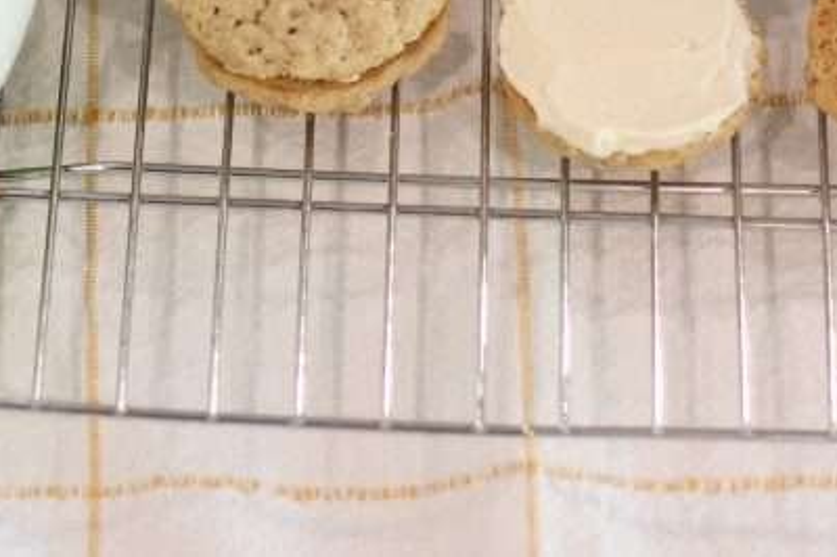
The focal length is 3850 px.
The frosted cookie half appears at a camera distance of 88.7 centimeters.
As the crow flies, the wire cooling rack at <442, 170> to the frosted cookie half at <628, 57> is 5.3 centimeters.
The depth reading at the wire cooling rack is 90.5 centimeters.
